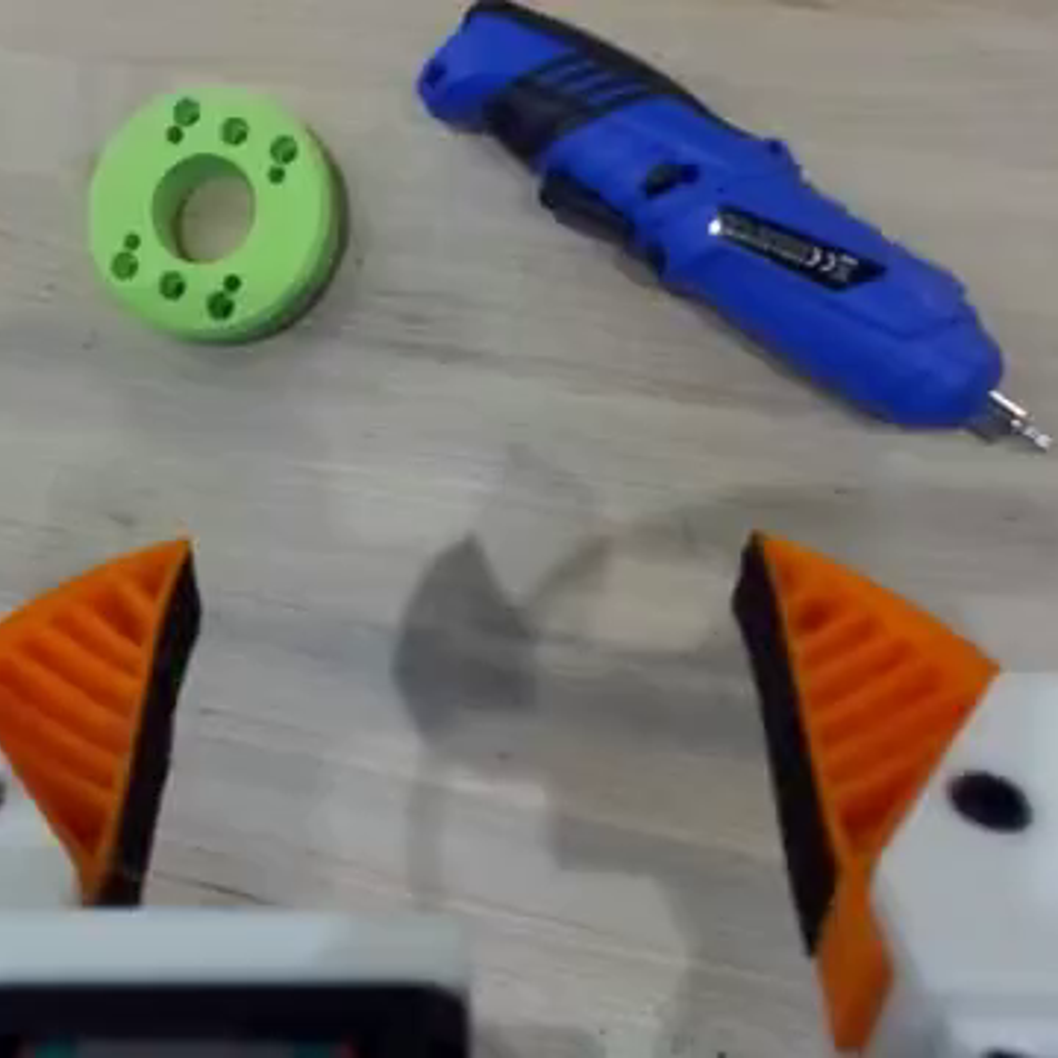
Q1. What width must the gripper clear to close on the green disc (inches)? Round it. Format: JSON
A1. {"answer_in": 4}

